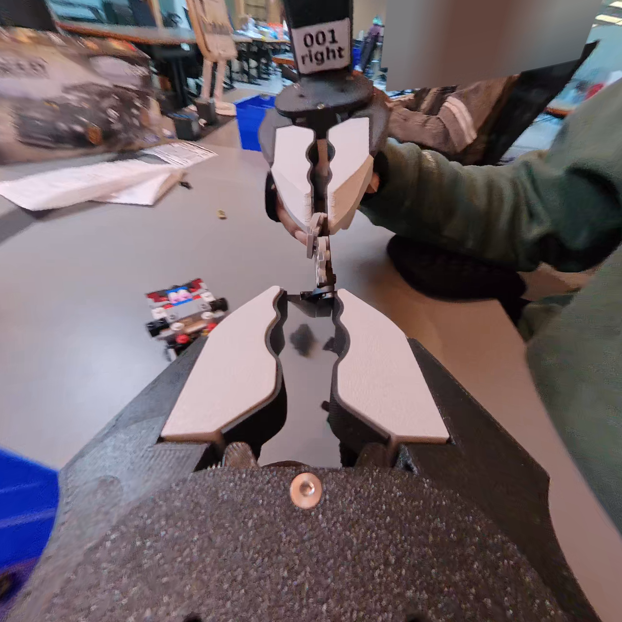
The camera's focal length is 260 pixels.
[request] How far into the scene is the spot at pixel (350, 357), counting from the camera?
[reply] The depth of the spot at pixel (350, 357) is 8.5 cm.
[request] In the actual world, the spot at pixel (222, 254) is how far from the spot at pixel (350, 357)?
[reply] The spot at pixel (222, 254) and the spot at pixel (350, 357) sit about 27.0 cm from each other.
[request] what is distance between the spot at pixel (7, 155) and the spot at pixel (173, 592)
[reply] Taking depth into account, the spot at pixel (7, 155) and the spot at pixel (173, 592) are 63.4 cm apart.
